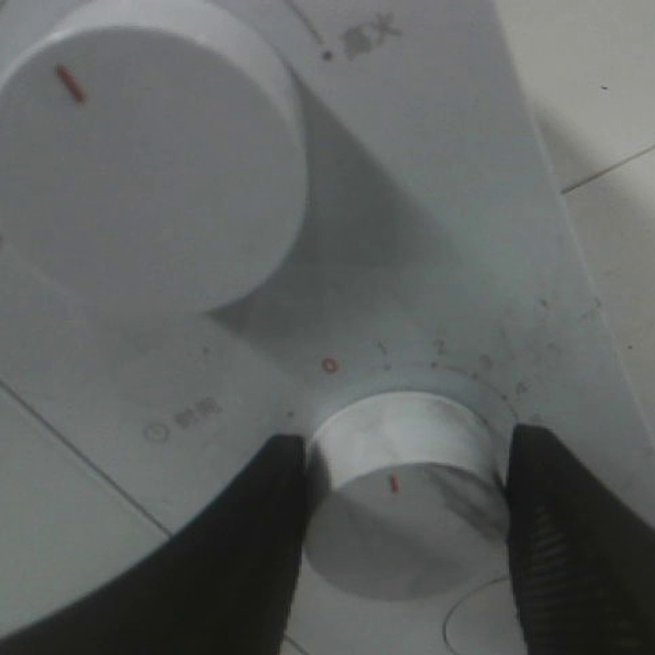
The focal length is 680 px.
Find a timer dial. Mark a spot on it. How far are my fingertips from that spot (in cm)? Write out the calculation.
Where the fingertips would meet: pixel (402, 478), depth ≈ 12.0 cm
Timer dial: pixel (399, 532), depth ≈ 11.3 cm
Forward = object depth − fingertip depth = 11.3 − 12.0 = -0.7 cm
Right of the fingertips ≈ -0.1 cm
Down from the fingertips ≈ 0.7 cm
Distance = √(forward² + right² + down²) = √((-0.7)² + (-0.1)² + 0.7²) = 1.0 cm
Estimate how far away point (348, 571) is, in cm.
11.6
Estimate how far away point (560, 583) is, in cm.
8.7
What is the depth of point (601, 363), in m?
0.13
